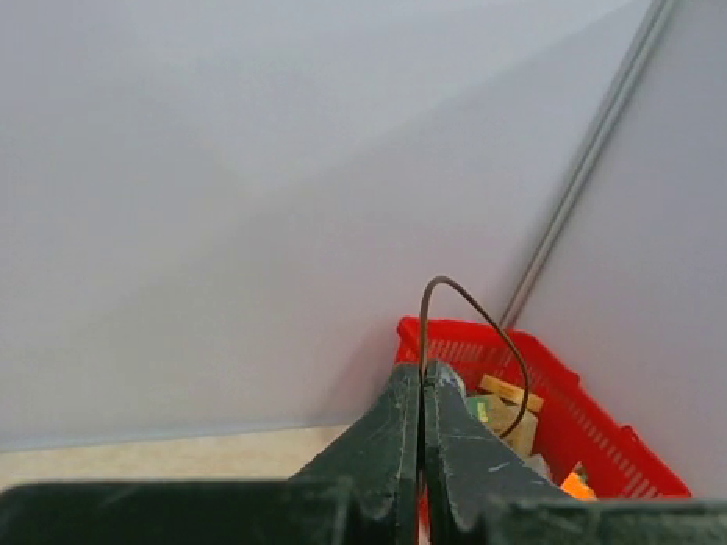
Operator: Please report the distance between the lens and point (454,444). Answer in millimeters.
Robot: approx. 90 mm
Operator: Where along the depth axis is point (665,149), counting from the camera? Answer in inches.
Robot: approx. 37.9 in
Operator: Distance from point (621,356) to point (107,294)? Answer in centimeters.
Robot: approx. 79.1 cm
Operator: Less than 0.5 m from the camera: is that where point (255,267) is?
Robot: no
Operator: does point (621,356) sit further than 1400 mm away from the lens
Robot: no
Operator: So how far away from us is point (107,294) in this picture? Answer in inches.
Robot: approx. 31.7 in
